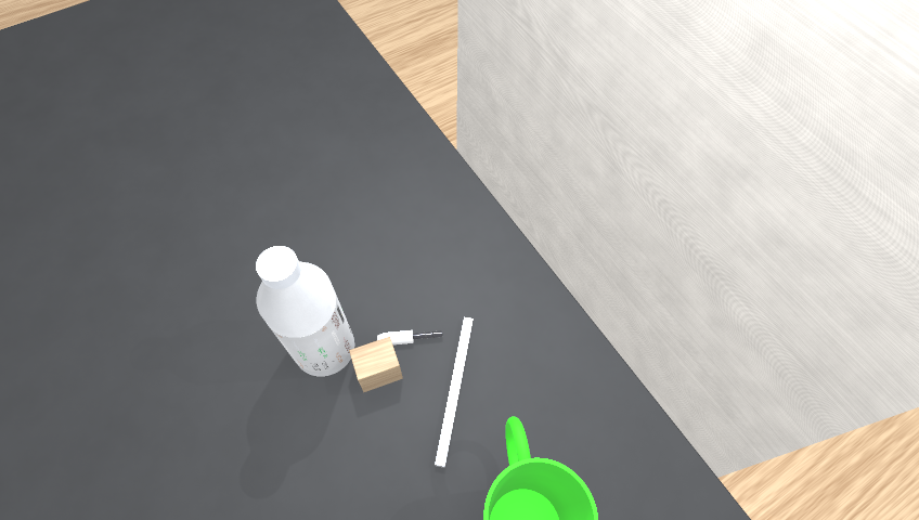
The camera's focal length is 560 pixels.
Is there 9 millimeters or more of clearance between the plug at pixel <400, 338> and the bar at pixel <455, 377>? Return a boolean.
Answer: true
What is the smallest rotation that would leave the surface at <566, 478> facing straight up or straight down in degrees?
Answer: about 87°
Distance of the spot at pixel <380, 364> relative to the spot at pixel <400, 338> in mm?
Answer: about 48 millimeters
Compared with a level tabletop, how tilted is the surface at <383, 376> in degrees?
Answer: about 89°
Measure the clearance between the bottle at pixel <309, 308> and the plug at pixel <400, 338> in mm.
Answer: about 24 millimeters
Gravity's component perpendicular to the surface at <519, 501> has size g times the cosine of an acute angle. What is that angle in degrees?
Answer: about 0°
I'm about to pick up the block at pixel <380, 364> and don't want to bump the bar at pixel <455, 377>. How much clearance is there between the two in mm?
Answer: about 48 millimeters
